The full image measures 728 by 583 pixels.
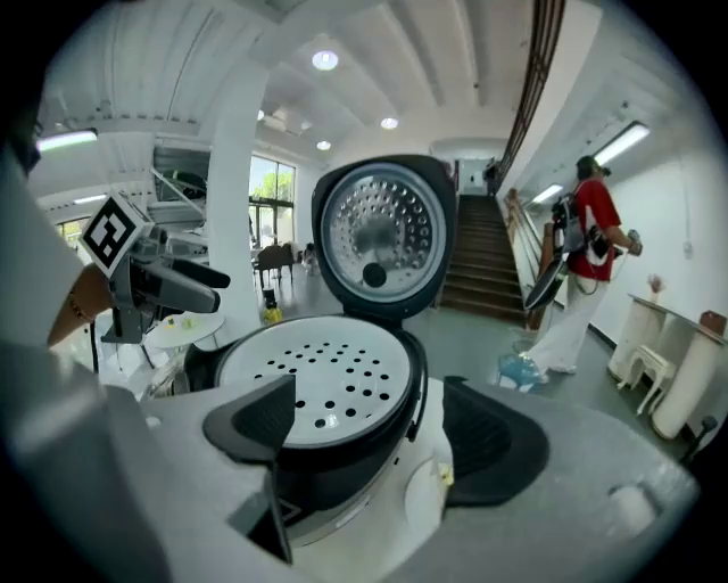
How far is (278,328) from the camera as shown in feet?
0.852

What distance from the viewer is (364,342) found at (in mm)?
272

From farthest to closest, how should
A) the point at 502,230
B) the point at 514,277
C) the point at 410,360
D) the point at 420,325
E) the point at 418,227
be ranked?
the point at 502,230 > the point at 514,277 > the point at 420,325 > the point at 418,227 > the point at 410,360

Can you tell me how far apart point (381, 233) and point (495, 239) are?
381.0cm

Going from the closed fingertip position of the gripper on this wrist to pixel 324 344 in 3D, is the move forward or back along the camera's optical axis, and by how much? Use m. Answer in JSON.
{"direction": "forward", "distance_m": 0.178}

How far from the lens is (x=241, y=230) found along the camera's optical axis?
966 mm

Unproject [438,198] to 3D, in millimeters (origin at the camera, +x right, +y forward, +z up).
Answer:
(96, 201, 126)

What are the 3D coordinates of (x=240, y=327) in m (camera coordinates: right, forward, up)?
(-0.912, 1.075, -0.249)

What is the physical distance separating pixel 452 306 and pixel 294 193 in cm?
716.6

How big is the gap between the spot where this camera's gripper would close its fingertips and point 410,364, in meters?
0.098

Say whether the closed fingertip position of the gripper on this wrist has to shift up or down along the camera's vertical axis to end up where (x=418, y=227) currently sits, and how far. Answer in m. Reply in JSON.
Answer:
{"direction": "up", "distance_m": 0.150}

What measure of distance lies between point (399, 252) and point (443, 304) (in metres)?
2.305

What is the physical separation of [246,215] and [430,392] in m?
1.370

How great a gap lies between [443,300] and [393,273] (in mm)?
2330

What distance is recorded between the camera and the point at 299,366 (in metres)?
0.177

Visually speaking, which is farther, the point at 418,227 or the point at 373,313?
the point at 373,313

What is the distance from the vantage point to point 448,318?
200.0 cm

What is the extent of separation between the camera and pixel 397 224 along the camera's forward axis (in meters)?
0.253

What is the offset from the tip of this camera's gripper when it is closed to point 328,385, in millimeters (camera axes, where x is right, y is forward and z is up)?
(-30, 50, -39)

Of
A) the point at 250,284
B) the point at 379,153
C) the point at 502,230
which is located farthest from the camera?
the point at 379,153

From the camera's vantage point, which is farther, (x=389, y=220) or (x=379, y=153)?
(x=379, y=153)

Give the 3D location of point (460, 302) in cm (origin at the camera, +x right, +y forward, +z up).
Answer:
(133.5, 224.7, -12.9)

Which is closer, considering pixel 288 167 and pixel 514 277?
pixel 514 277

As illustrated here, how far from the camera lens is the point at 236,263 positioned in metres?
0.983

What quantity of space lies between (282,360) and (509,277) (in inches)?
122.70

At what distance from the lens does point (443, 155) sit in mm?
4583

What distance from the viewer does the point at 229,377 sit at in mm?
137
